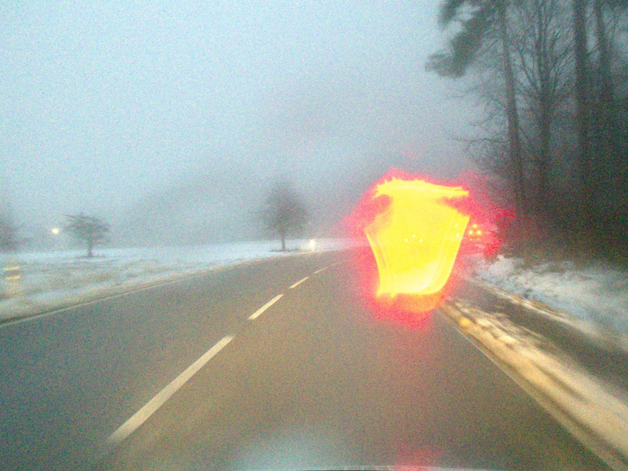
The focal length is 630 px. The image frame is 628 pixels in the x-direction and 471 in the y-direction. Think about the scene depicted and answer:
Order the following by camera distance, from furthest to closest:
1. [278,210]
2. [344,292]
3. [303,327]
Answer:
[278,210] → [344,292] → [303,327]

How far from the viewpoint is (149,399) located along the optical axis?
5818 millimetres

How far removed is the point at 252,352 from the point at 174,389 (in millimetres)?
1979

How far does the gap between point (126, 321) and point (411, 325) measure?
467cm

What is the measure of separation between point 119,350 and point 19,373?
55.6 inches

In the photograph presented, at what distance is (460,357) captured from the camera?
26.0 feet

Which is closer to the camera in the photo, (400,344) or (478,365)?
(478,365)

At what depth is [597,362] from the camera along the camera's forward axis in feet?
22.6

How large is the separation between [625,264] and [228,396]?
48.1 feet

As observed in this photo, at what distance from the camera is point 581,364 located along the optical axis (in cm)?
687

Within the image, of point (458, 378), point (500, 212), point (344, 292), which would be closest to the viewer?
point (458, 378)

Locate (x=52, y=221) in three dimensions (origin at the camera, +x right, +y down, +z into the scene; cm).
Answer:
(-482, -24, 1193)

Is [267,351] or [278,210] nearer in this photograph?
[267,351]

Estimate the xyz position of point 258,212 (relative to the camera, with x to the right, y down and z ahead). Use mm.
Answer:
(-5232, -2054, 60228)

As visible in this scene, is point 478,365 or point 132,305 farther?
point 132,305

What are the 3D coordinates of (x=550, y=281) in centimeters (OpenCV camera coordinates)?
(721, 134, 1898)

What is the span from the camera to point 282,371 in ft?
22.7

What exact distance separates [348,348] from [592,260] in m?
15.8

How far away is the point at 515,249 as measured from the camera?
3064 centimetres

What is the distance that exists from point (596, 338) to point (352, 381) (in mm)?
4101

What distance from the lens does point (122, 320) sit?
1024 cm

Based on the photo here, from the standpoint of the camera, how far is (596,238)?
21880mm

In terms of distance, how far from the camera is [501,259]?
96.4 ft
